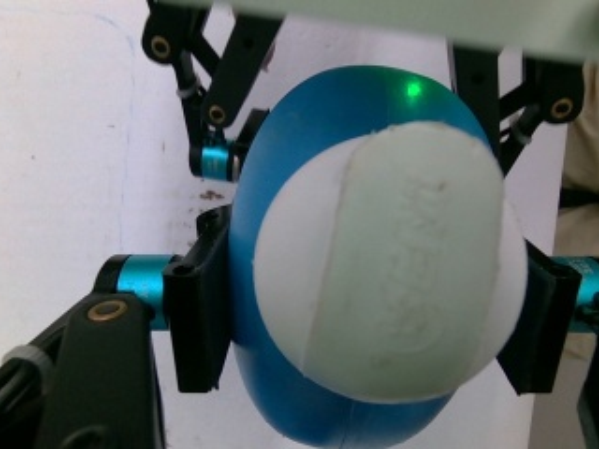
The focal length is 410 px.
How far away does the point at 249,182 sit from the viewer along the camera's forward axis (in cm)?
8.7

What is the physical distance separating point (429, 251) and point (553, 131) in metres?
0.269

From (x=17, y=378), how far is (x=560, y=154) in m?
0.313

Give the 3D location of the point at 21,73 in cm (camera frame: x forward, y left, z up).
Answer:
(28.9, 19.5, 10.6)

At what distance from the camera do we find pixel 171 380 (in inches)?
11.23

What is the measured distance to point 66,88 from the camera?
0.288 metres

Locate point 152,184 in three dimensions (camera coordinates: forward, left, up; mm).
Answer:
(285, 102, 28)

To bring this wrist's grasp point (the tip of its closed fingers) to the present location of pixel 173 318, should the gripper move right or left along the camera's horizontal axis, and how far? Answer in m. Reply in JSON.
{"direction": "left", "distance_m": 0.040}

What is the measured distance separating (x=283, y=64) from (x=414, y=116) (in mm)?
224

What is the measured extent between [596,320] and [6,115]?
1.156ft

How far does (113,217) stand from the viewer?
0.939 ft

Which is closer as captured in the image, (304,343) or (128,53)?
(304,343)

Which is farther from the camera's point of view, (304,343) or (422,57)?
(422,57)

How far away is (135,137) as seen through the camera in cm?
28.5

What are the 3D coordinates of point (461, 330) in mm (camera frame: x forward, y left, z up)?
(62, -25, -17)

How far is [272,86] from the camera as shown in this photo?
0.280 meters

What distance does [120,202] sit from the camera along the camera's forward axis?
28.6 cm

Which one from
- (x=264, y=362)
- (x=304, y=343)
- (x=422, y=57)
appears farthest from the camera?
(x=422, y=57)

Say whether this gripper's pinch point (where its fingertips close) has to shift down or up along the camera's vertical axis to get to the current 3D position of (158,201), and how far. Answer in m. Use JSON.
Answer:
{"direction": "up", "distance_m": 0.023}

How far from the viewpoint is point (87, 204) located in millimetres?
287

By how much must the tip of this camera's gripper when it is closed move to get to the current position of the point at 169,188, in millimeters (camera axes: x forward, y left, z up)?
(172, 105, 32)

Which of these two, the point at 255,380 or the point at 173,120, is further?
the point at 173,120

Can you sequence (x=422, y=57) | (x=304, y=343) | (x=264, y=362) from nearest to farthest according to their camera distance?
(x=304, y=343) → (x=264, y=362) → (x=422, y=57)

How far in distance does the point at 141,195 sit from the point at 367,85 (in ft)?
0.783

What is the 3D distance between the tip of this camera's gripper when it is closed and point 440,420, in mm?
226

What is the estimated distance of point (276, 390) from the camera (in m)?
0.087

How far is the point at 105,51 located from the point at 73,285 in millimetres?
165
